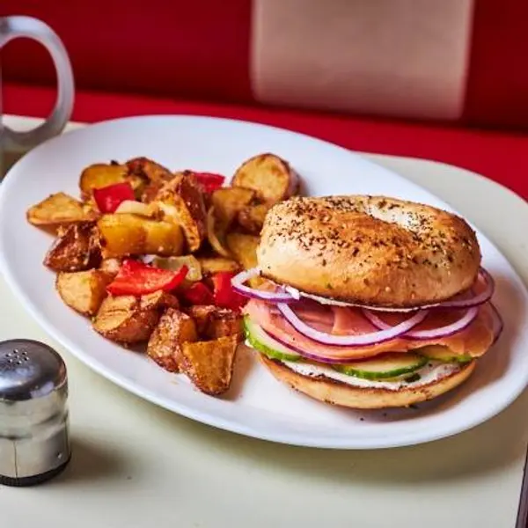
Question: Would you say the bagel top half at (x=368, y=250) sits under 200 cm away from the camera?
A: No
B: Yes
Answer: B

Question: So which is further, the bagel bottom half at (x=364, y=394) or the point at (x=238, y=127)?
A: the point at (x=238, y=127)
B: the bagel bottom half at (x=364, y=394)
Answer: A

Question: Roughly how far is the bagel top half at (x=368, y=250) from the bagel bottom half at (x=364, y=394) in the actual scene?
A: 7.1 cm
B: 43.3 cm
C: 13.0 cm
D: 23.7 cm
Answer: A

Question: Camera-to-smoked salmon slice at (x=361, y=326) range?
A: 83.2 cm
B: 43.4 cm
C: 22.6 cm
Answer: A

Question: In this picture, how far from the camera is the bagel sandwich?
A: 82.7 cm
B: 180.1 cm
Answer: A

